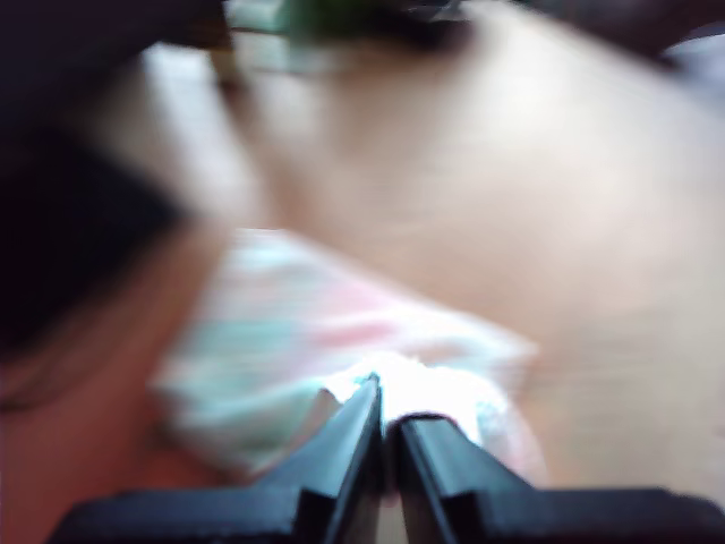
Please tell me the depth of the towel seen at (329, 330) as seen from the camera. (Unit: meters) About 0.394m.
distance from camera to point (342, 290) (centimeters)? About 41.1cm.
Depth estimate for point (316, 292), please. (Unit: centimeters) About 40.8cm.
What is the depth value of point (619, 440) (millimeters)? About 370mm.
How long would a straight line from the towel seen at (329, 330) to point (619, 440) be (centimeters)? About 22.5cm.
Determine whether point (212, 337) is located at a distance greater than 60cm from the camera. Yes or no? No.
